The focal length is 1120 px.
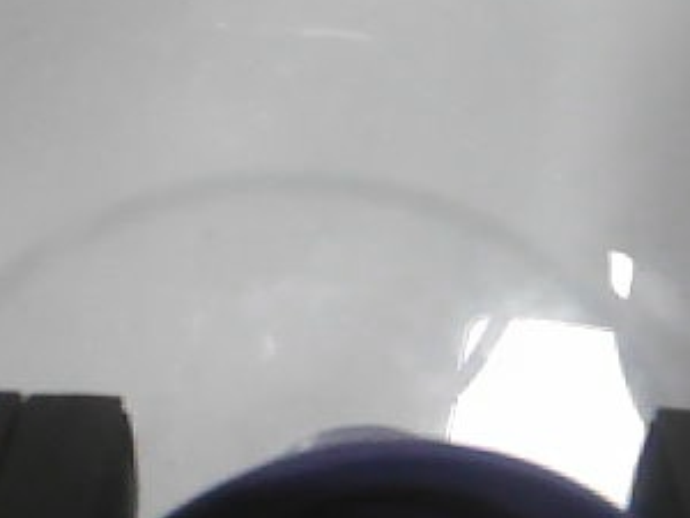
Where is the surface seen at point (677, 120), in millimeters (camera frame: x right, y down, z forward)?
(72, -30, 241)

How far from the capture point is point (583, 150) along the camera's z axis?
24.0cm

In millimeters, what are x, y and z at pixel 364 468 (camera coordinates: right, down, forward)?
(2, 17, 91)

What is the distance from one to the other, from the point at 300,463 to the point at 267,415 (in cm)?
14.8

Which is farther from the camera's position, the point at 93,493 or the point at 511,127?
the point at 511,127

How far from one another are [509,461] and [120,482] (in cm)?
3.6

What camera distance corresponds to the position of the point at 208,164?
0.226m

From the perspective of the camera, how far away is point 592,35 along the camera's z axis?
0.235 m

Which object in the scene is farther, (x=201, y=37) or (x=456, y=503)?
(x=201, y=37)

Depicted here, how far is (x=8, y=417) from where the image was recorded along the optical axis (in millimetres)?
104

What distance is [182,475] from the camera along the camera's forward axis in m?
0.238

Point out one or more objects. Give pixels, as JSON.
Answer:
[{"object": "clear glass lid", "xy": [332, 118]}]

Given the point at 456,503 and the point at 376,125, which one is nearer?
the point at 456,503

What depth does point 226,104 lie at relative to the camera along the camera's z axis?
0.735 ft

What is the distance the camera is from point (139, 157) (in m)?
0.223

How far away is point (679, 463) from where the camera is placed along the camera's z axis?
0.332 ft

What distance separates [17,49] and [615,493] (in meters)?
0.159

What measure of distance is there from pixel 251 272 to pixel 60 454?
0.133 m
